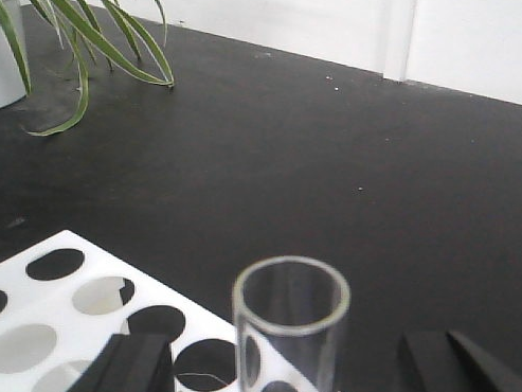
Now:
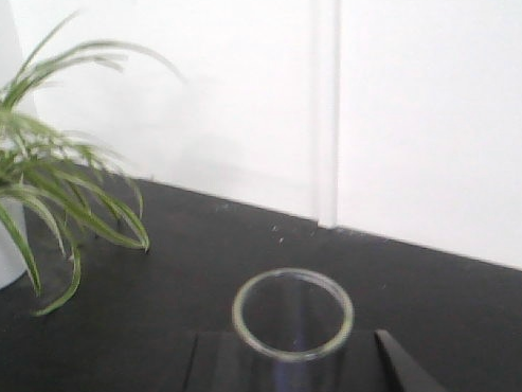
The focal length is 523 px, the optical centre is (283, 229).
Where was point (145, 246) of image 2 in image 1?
[169, 82]
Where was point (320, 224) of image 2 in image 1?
[385, 76]
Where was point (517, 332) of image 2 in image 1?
out of view
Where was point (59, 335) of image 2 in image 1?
[57, 160]
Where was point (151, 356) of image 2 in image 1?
[170, 190]
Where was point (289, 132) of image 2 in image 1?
out of view
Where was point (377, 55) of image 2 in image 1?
out of view
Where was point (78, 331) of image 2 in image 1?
[81, 157]
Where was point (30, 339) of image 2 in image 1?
[20, 161]
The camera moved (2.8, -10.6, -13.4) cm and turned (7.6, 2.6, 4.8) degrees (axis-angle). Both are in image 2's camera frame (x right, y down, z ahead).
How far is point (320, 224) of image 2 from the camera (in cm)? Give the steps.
Same point in image 1: (385, 76)
Lens distortion: small
Corrected for the turn = (385, 76) rotated by (-7.6, -2.6, -4.8) degrees = (348, 143)
Shift in y = 143 - 224 = -81 px
Pixels from centre = 143 - 229 = -86 px
Depth = (focal length * move down - pixels from centre * move ahead) / shift = (523 * (-10.6) - (-86) * (-13.4)) / (-81) = (-5543.8 - 1152.4) / (-81) = -6696.2 / (-81) = 82.7 cm
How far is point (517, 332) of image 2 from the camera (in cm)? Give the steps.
Same point in image 1: out of view, so can't triangulate
Depth by eye: about 59.6 cm
